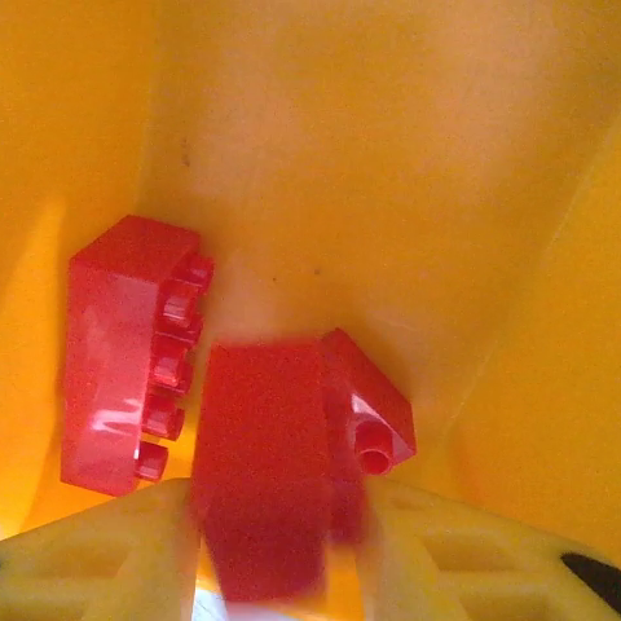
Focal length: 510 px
(1) For the long red brick at (124, 364) and the blurred red brick at (260, 480), which is farther from the camera? Reply in plain English.
Solution: Between the long red brick at (124, 364) and the blurred red brick at (260, 480), the one lying at greater depth is the long red brick.
(2) Not the pixel distance, the real one: how far is the small red brick at (377, 406) from the long red brick at (124, 364), in centimeters? Reply in plain English.
Solution: The Euclidean distance from the small red brick at (377, 406) to the long red brick at (124, 364) measures 5.9 cm.
(3) For this image, determine the depth of the small red brick at (377, 406). Answer in centimeters. Reply in plain English.
Solution: The distance between the lens and the small red brick at (377, 406) is 12.0 cm.
